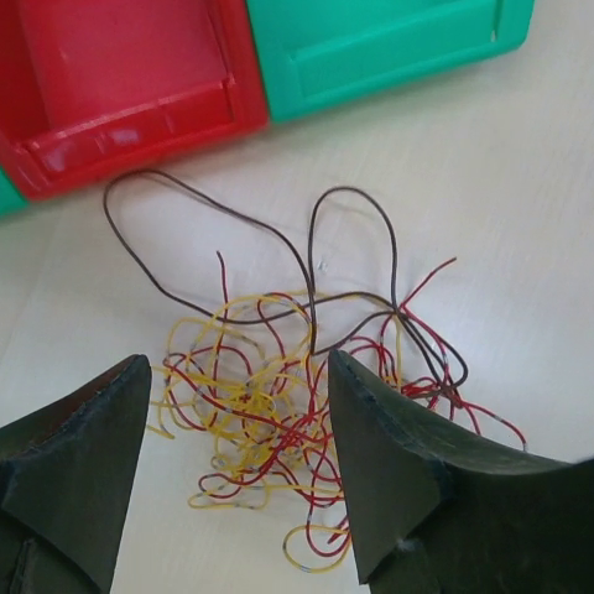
Q1. What's the remaining forward stroke to the red bin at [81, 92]?
A1. 0.177 meters

Q2. How far do the fingertips need to slide left or right to match up with the red bin?
A2. 0.089 meters to the left

